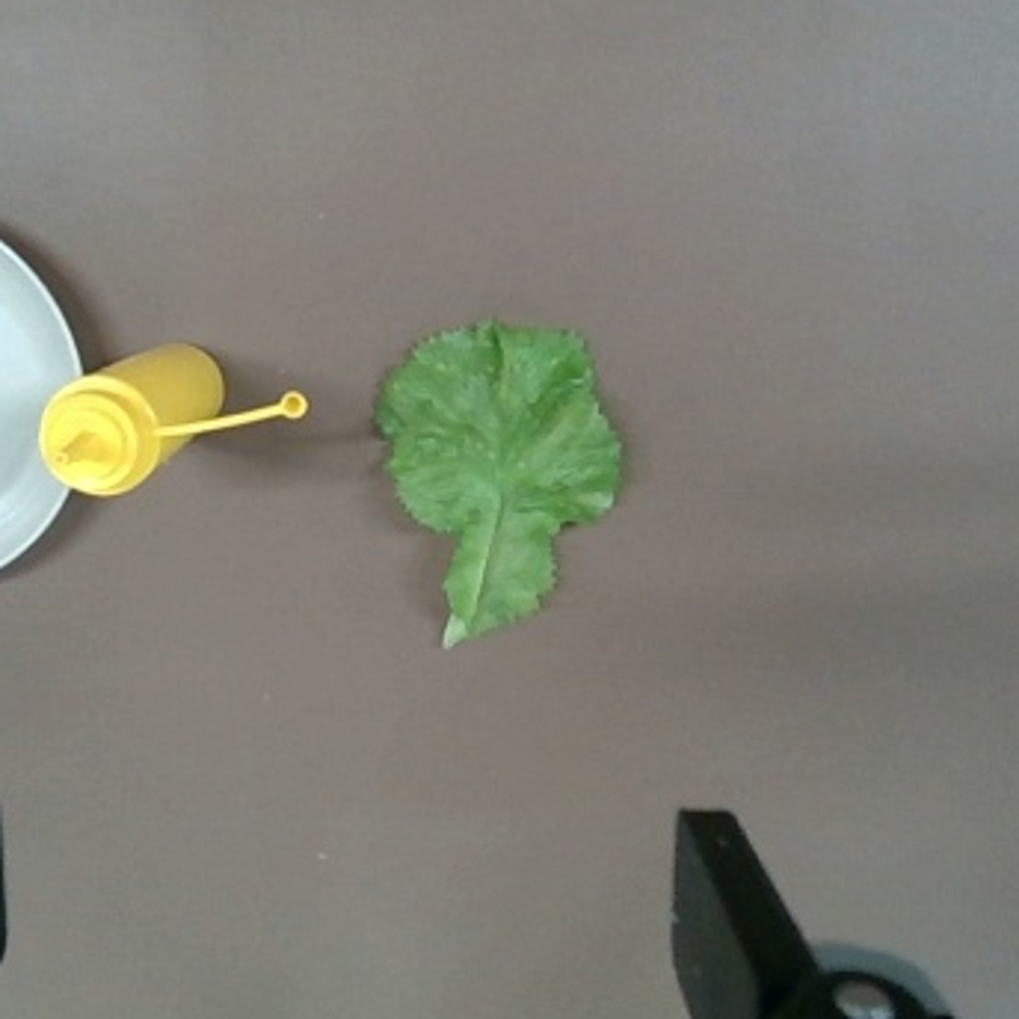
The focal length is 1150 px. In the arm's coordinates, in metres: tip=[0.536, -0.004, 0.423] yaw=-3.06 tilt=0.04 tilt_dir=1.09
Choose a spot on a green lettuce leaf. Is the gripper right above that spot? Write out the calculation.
Green lettuce leaf: pixel (508, 451)
Going straight down, the gripper lands at: (412, 416)
Error right in the image ~ 0.048 m
Error up in the image ~ -0.018 m
Image right, in the arm's axes = (cos(yaw), sin(yaw)) = (cos(-3.06), sin(-3.06)) = (-0.997, -0.082)
Image up, in the arm's axes = (-sin(yaw), cos(yaw)) = (0.082, -0.997)
Move = error right * image right + error up * image up = 0.048 * (-0.997, -0.082) + (-0.018) * (0.082, -0.997) = (-0.049, 0.014) m
Target = tip + move = (0.536, -0.004) + (-0.049, 0.014) = (0.487, 0.010) m
Distance to move = sqrt((-0.049)**2 + 0.014**2) = 0.051 m
Lined up (within 0.02 m)? 0.051 >= 0.02, so no
